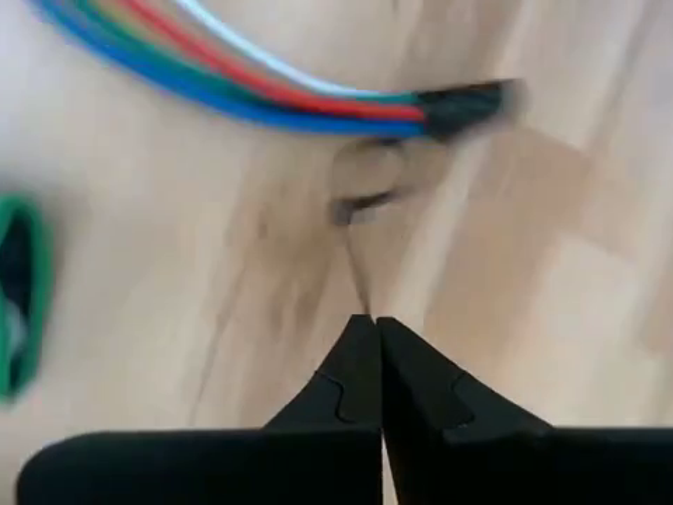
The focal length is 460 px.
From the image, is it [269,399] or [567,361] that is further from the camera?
[567,361]

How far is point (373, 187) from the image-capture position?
0.18 m

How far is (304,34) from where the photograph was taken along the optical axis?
167 millimetres

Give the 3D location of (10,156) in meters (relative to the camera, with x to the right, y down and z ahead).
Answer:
(-0.113, -0.033, 0.157)

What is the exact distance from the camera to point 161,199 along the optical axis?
0.17 m

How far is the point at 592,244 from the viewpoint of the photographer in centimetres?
20.1

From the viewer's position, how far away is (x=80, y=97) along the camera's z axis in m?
0.16

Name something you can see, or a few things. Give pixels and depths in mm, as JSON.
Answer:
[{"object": "dark connector", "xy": [467, 101], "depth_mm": 172}]

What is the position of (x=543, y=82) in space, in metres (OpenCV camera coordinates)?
(0.085, -0.070, 0.185)

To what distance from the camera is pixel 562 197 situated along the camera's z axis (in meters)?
0.20

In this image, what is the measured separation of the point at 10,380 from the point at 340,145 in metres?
0.15

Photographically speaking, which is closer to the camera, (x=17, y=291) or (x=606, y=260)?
(x=17, y=291)

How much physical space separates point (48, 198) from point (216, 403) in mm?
99

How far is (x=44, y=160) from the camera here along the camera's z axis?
15.9 centimetres

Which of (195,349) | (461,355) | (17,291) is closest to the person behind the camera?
(17,291)

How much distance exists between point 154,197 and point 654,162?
8.31 inches

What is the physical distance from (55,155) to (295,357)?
116mm

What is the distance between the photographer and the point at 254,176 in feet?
0.56
